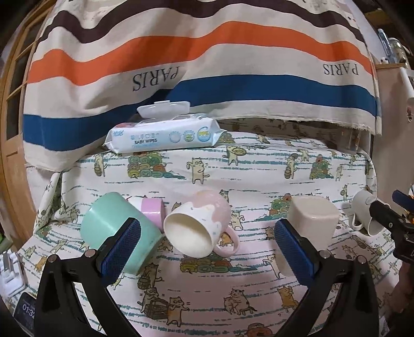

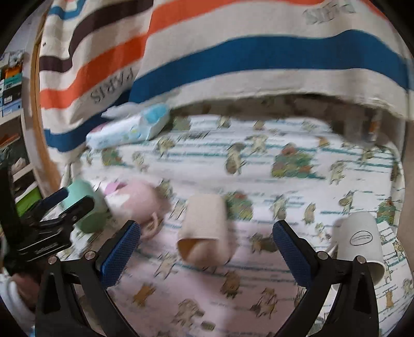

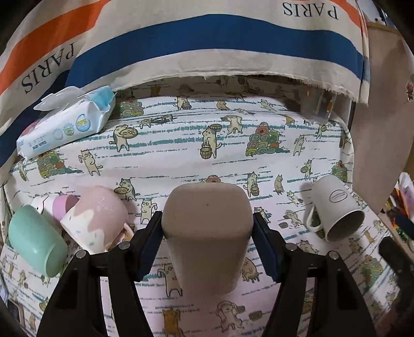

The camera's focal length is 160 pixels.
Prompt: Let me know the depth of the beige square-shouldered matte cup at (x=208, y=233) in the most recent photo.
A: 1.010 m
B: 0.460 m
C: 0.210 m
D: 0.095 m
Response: D

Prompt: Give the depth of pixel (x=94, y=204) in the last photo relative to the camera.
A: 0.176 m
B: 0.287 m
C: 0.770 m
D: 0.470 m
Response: A

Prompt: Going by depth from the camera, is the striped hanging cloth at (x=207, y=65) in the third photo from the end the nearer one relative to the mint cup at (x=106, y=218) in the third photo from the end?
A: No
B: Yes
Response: A

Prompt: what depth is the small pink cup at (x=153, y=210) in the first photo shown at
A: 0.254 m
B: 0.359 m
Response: A

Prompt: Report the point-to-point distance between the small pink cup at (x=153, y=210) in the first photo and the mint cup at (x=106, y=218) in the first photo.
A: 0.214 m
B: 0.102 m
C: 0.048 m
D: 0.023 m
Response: B

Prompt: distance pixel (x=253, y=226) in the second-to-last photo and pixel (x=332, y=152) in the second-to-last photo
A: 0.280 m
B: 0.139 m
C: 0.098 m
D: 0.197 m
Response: D

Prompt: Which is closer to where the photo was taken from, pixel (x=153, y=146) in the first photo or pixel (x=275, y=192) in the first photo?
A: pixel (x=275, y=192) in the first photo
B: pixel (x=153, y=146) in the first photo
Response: B

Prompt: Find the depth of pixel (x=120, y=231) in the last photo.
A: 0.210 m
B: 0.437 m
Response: A

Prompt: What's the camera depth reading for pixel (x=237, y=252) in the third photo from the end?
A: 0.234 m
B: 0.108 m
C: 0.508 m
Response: A

